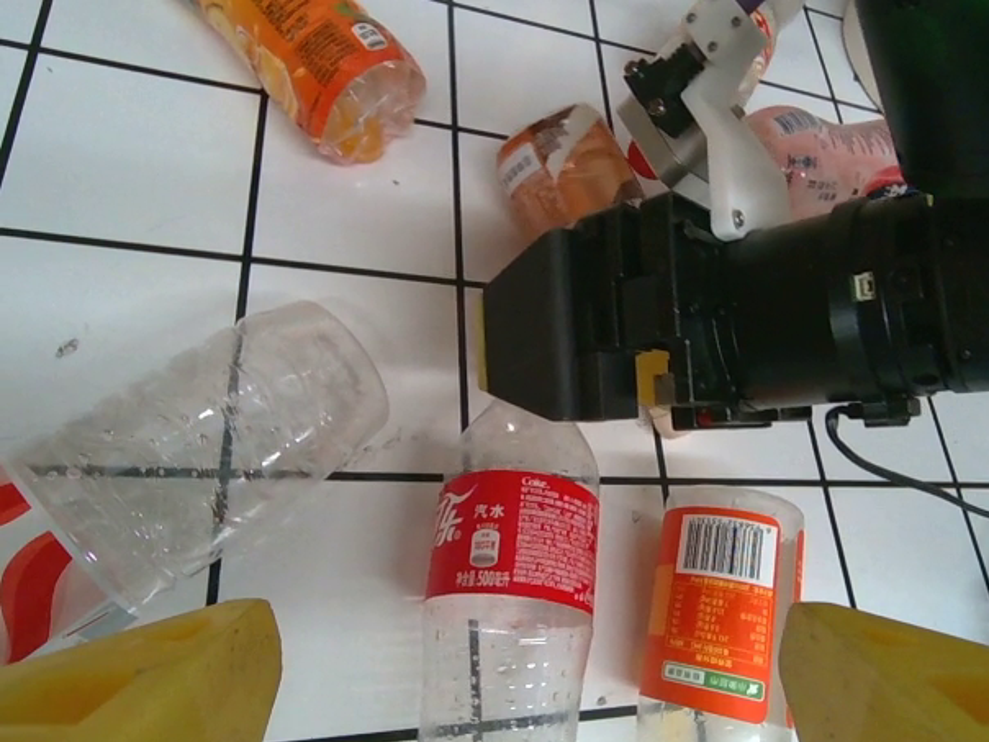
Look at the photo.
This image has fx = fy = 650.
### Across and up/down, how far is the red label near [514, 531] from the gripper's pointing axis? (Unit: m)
0.004 meters left; 0.069 meters down

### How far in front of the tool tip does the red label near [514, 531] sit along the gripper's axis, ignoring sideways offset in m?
0.111 meters

